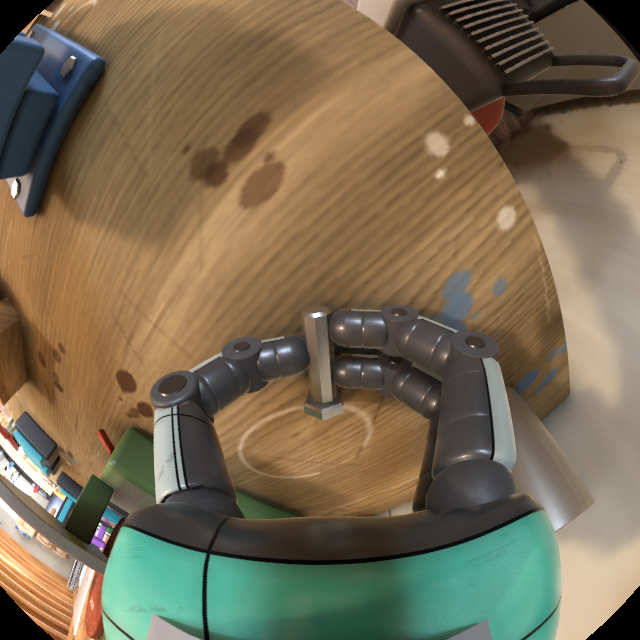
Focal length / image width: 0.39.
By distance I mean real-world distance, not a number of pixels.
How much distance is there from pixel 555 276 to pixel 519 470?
1.098 ft

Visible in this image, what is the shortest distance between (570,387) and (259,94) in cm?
35.2

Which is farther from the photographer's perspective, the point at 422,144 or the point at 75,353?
the point at 75,353

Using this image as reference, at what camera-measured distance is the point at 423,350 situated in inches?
3.20

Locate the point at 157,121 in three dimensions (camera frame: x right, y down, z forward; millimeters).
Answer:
(-79, -96, 76)

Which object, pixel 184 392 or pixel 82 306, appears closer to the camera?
pixel 184 392

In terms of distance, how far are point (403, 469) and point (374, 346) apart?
159mm

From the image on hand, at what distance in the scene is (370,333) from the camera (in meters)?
0.096

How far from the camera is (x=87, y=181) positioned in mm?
84

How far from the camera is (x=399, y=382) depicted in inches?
3.86

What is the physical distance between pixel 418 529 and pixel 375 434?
0.482ft

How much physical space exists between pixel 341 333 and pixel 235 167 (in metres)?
0.085

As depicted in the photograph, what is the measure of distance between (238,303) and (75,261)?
0.124 metres

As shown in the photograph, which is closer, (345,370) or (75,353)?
(345,370)

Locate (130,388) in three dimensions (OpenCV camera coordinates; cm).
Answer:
(-14.5, 5.3, 14.9)

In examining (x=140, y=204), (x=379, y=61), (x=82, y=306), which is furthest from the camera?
(x=82, y=306)

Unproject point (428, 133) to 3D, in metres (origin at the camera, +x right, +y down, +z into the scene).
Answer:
(0.048, -0.082, 0.082)

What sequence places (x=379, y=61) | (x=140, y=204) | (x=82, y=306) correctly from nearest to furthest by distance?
(x=379, y=61) < (x=140, y=204) < (x=82, y=306)

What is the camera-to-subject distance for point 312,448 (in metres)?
0.169

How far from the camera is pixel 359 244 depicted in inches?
4.16

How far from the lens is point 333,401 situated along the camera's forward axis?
0.116 metres

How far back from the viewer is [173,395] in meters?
0.073

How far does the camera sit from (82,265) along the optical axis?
10.6 cm
